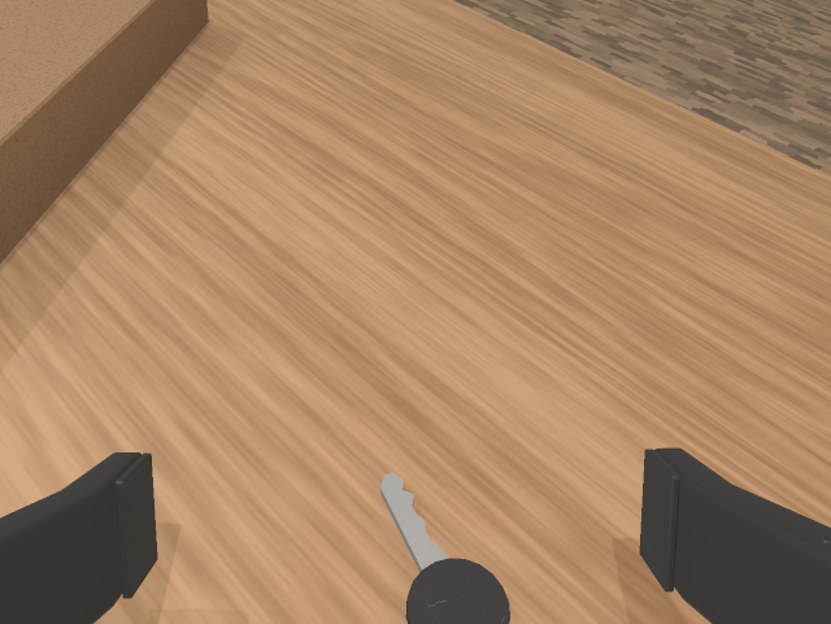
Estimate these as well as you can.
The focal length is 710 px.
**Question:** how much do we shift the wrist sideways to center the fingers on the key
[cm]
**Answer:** It's 0.9 cm to the right.

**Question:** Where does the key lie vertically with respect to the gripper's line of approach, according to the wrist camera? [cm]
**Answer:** It's 2.0 cm down.

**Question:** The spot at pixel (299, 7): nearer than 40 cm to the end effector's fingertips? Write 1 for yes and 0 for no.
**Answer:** 1

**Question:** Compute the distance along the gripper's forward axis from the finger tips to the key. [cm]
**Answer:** Roughly 0.8 cm.

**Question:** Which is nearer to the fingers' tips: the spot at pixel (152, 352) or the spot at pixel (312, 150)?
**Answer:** The spot at pixel (152, 352), it's closer.

